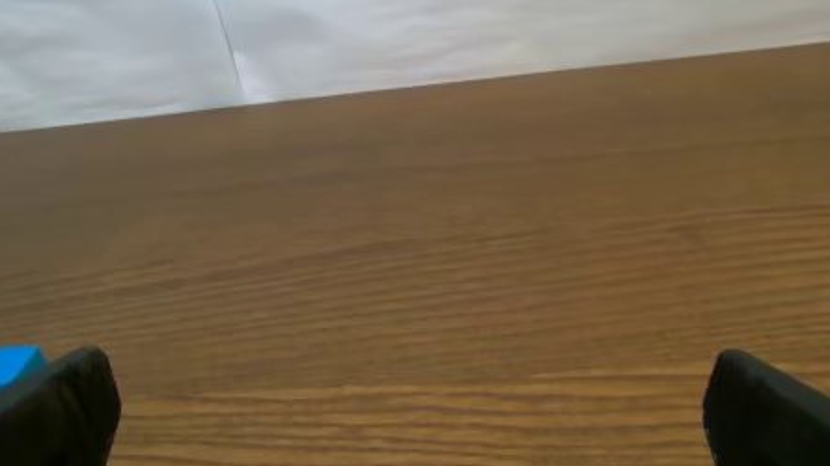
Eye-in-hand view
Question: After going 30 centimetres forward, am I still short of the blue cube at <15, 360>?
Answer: no

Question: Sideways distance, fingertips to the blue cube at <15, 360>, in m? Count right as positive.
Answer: -0.221

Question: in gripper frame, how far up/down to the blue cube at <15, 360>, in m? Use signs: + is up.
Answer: -0.166

